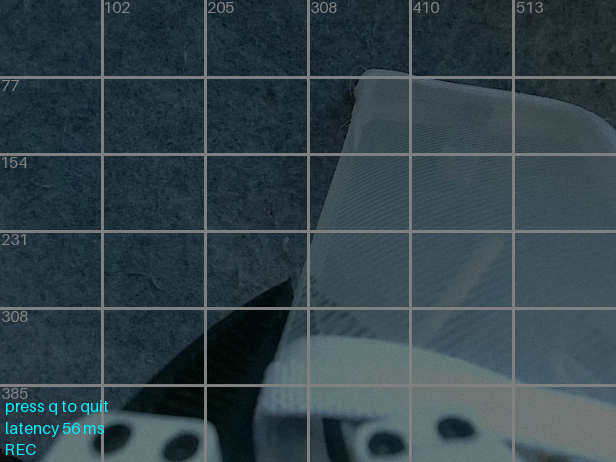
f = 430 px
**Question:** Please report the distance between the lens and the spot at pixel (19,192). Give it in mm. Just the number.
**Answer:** 248

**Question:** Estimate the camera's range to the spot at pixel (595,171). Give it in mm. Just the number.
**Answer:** 249

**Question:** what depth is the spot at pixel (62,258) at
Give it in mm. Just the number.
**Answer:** 255

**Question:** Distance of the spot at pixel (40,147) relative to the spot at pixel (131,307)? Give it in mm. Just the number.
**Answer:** 104

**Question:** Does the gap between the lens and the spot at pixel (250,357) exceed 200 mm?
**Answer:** No.

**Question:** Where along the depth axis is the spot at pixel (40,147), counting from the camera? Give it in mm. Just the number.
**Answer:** 245

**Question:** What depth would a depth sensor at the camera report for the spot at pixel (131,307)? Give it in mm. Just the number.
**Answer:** 261

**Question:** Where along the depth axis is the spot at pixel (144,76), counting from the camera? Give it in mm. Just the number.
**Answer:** 241

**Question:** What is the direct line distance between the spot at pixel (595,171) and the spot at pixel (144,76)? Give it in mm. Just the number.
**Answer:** 259

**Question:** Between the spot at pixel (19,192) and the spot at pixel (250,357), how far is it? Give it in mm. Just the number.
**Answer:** 217

